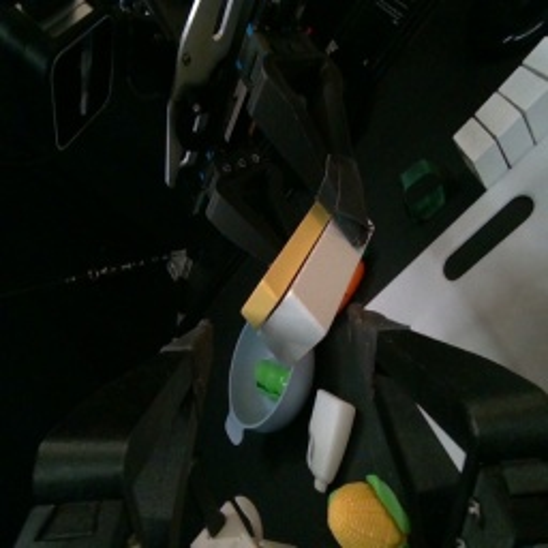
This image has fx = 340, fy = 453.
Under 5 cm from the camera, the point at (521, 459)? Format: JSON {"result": false}
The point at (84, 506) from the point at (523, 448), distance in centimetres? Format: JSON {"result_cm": 9.3}
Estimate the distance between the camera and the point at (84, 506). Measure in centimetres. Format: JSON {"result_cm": 6.9}
